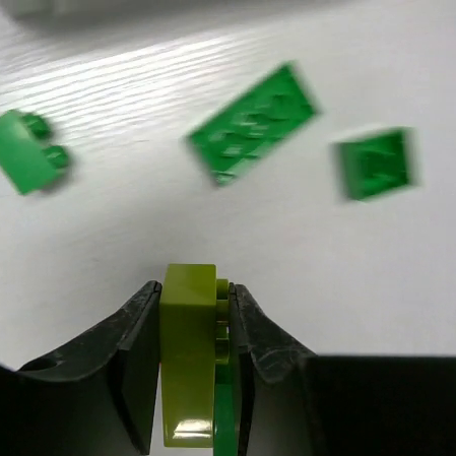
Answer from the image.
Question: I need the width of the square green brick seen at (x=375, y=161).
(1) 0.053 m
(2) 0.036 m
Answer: 2

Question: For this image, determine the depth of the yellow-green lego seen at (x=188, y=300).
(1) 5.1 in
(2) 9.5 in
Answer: 1

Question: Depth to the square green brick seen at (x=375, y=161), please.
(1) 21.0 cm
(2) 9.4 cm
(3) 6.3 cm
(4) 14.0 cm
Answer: 1

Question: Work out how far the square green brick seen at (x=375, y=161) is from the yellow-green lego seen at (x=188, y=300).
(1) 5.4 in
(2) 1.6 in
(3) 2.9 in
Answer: 1

